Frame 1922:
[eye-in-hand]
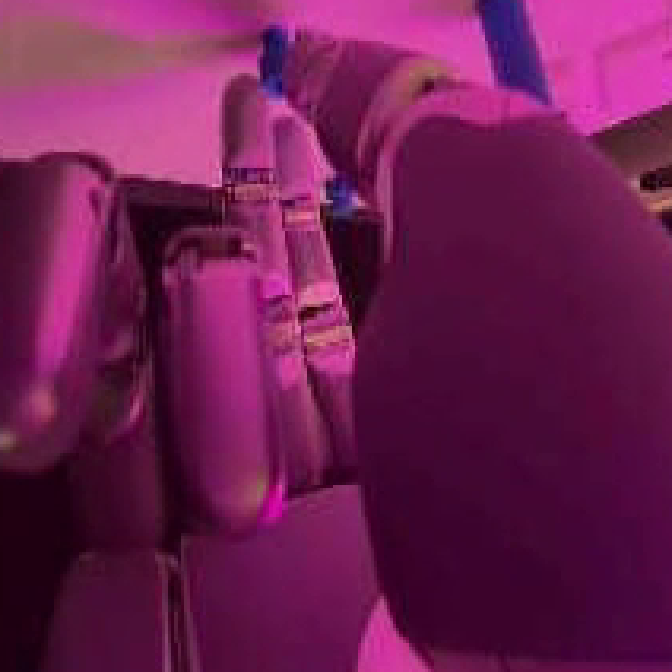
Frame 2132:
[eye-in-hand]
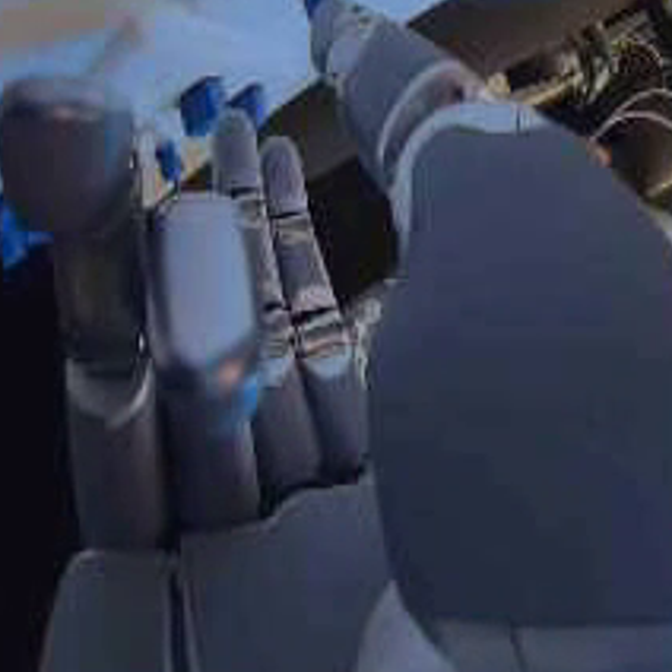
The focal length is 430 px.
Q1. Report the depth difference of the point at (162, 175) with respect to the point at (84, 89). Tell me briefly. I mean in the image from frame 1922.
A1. The range offset of the point at (162, 175) beyond the point at (84, 89) is 9 centimetres.

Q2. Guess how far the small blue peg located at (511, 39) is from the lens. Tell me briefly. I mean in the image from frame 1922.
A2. The depth of the small blue peg located at (511, 39) is 11 centimetres.

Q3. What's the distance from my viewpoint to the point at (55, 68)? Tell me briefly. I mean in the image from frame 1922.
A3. Relative to the camera, the point at (55, 68) sits at a depth of 12 centimetres.

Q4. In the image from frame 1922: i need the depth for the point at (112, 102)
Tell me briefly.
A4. The point at (112, 102) has a depth from the camera of 15 centimetres.

